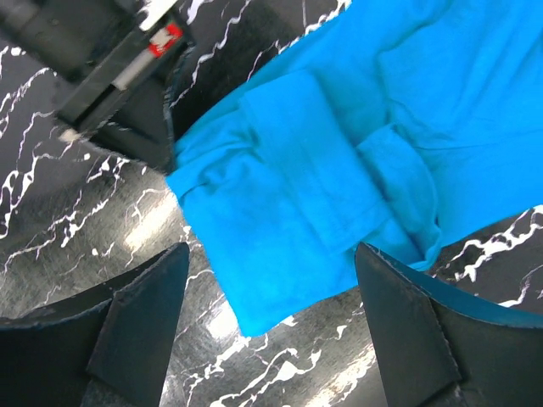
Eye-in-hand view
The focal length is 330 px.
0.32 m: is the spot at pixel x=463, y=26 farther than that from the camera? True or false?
False
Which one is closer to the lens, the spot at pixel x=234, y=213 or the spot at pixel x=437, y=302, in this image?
The spot at pixel x=437, y=302 is the nearer one.
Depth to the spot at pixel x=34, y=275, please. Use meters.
It's about 0.328 m away.
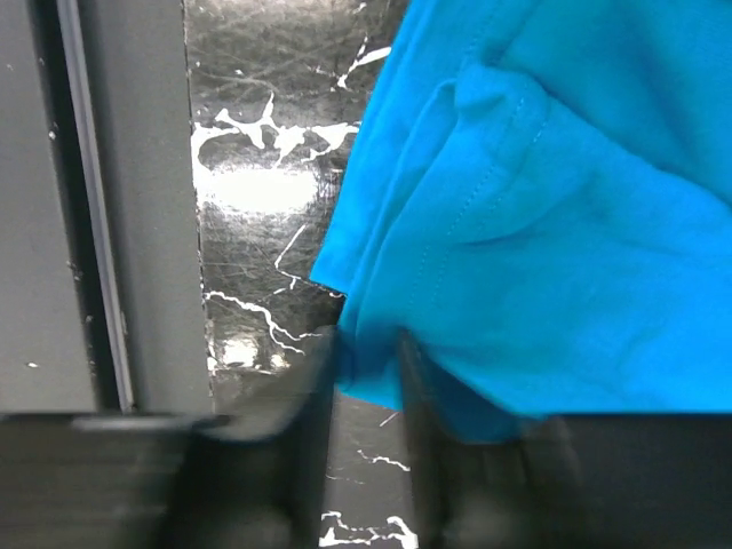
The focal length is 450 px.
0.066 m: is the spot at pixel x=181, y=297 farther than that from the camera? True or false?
True
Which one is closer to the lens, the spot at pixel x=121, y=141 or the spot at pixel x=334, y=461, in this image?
The spot at pixel x=121, y=141 is the nearer one.
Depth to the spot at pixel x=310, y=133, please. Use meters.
It's about 0.136 m away.
